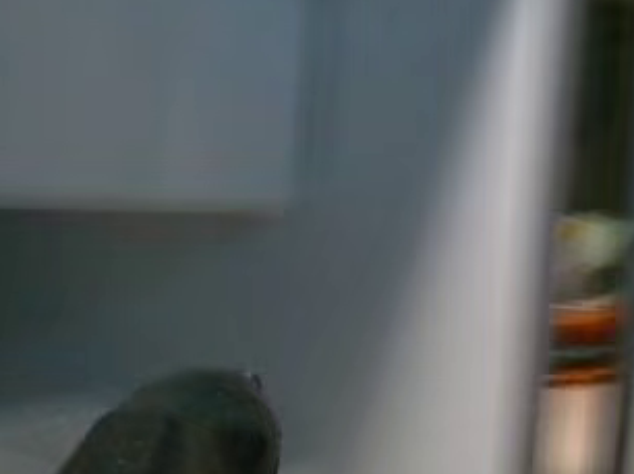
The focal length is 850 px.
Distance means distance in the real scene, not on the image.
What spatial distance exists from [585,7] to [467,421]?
0.144 meters

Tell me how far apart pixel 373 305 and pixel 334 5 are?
11.1 centimetres

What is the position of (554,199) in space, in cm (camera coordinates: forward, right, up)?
(27.4, 7.9, 1.2)

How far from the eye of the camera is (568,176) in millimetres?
272

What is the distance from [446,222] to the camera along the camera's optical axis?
295 millimetres

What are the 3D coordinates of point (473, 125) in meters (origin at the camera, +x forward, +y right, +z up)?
(0.289, 0.054, 0.038)

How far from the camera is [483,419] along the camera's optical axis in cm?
28.8

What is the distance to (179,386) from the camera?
8.7 cm

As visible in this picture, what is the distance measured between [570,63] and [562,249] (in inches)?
2.38

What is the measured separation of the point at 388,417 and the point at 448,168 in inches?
3.66

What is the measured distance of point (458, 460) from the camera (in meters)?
0.293

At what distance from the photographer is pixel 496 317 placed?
0.285 m

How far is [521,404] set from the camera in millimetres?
280

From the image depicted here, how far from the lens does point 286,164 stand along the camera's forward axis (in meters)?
0.331

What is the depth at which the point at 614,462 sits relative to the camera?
26.0 cm

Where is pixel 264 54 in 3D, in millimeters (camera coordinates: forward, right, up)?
(326, -19, 67)

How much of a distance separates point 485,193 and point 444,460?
97 mm
